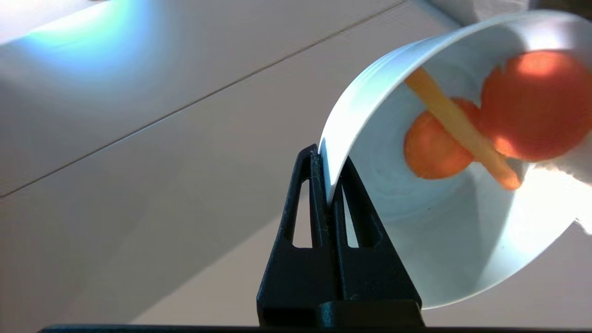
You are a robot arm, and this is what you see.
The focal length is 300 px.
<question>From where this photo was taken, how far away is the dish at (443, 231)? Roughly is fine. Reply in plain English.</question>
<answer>I'd estimate 19 cm.</answer>
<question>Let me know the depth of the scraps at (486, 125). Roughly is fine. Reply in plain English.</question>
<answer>The depth is 16 cm.</answer>
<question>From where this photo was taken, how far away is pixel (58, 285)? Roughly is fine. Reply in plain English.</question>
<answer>Estimated at 32 cm.</answer>
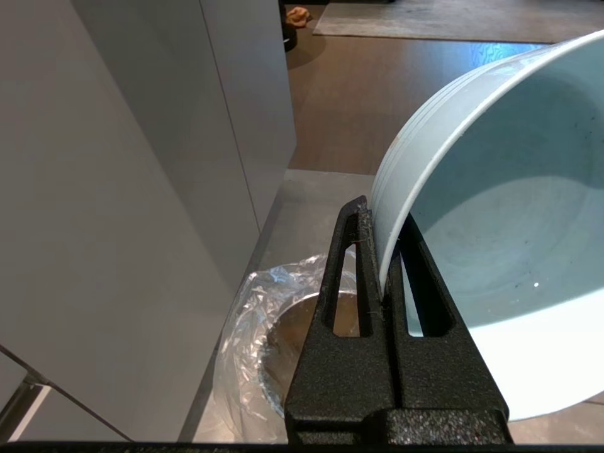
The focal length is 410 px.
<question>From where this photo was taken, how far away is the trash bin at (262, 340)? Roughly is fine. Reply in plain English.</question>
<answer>I'd estimate 53 cm.</answer>
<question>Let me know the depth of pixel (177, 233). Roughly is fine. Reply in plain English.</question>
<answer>The depth is 58 cm.</answer>
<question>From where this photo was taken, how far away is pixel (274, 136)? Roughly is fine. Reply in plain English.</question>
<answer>Estimated at 94 cm.</answer>
